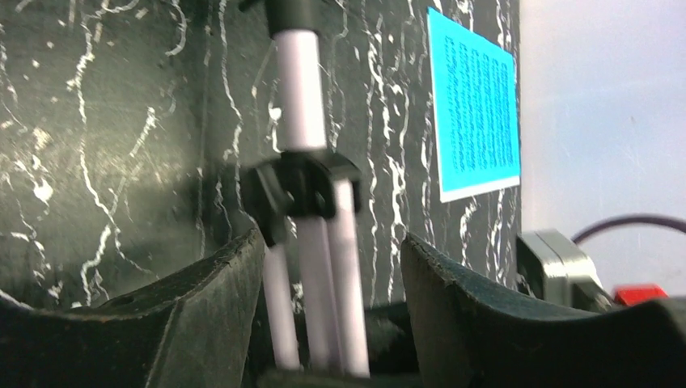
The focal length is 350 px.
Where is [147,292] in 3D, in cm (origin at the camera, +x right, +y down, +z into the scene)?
(-4.5, 2.3, 8.3)

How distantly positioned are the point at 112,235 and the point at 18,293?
3.9 centimetres

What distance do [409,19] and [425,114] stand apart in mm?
98

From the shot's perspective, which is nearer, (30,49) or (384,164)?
(30,49)

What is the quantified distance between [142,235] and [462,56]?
431 mm

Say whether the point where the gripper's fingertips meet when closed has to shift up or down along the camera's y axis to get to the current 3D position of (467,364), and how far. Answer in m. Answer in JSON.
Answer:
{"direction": "down", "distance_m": 0.019}

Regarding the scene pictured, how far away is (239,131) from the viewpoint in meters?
0.21

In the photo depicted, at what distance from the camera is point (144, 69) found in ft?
0.57

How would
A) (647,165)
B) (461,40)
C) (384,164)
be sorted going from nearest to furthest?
(384,164), (461,40), (647,165)

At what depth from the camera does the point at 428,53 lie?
0.38 meters

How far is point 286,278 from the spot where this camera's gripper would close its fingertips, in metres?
0.06

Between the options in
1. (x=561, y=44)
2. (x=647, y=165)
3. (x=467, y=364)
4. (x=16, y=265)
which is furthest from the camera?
(x=561, y=44)

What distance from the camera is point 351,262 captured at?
0.16 meters

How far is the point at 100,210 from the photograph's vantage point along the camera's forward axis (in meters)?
0.16

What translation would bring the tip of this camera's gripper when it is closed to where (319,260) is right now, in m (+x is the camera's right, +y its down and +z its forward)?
(-0.006, 0.014, 0.024)

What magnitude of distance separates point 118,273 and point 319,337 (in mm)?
102

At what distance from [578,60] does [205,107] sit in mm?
684

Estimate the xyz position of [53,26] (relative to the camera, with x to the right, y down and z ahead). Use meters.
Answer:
(-0.121, -0.073, 0.147)

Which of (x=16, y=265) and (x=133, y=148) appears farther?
(x=133, y=148)

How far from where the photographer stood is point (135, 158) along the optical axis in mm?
169

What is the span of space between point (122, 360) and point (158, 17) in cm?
18.1

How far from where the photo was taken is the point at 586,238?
23.53 inches

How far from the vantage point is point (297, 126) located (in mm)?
160

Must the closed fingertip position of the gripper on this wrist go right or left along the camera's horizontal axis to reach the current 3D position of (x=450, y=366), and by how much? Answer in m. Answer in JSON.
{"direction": "right", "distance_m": 0.030}

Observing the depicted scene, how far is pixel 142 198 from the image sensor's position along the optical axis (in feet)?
0.56

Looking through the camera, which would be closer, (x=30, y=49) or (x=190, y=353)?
(x=190, y=353)

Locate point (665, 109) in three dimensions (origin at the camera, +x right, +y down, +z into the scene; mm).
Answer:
(511, -137, 537)
